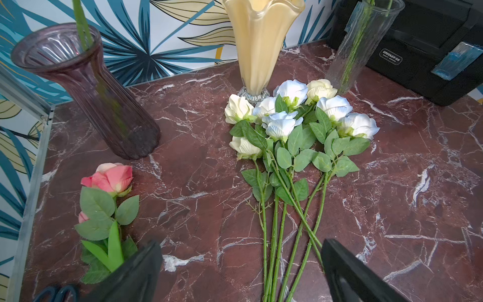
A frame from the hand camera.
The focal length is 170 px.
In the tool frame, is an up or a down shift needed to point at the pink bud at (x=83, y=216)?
Down.
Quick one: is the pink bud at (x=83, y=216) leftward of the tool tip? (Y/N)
Y.
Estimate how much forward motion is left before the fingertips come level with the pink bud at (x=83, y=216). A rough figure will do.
Approx. 15 cm.
